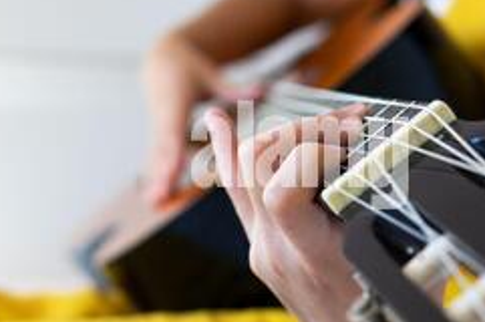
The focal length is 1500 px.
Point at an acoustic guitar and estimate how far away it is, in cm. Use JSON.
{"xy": [208, 220], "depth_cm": 126.3}
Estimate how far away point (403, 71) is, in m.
1.276
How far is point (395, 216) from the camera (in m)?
0.712
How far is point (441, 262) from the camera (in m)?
0.670
